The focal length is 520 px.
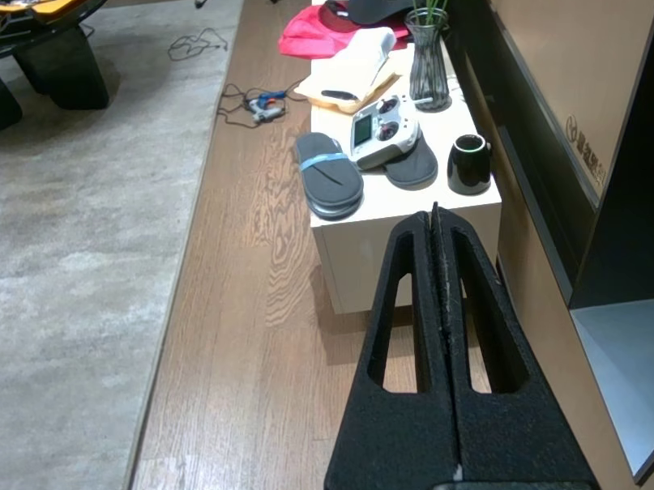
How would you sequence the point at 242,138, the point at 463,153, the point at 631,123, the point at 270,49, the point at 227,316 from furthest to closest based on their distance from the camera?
the point at 270,49
the point at 242,138
the point at 227,316
the point at 463,153
the point at 631,123

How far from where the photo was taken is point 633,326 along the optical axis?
0.790 metres

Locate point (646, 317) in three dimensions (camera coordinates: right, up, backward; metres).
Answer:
(0.521, -0.118, -0.797)

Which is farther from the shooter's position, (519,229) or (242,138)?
(242,138)

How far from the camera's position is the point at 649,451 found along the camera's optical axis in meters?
0.661

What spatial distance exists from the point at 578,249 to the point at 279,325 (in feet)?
2.603

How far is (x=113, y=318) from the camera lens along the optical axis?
1.487 meters

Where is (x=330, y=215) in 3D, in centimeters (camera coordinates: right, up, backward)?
(0.5, 5.9, -103.4)

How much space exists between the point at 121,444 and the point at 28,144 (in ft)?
4.746

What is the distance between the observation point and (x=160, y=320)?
145.8 centimetres

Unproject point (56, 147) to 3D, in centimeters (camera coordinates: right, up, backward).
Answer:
(-104.2, 37.8, -212.9)

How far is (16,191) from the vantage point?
196.4 centimetres

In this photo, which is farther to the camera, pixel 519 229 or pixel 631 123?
pixel 519 229

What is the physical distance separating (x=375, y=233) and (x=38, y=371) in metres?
0.971

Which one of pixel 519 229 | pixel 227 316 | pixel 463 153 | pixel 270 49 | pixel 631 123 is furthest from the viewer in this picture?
pixel 270 49

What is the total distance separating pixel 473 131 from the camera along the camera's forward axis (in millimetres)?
1158

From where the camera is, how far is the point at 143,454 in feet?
3.960

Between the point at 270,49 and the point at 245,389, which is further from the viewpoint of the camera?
the point at 270,49

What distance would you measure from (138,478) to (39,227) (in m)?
1.003

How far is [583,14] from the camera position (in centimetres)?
67.7

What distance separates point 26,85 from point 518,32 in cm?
233.2

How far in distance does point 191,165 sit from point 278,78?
615 mm

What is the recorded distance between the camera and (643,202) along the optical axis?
2.222 feet
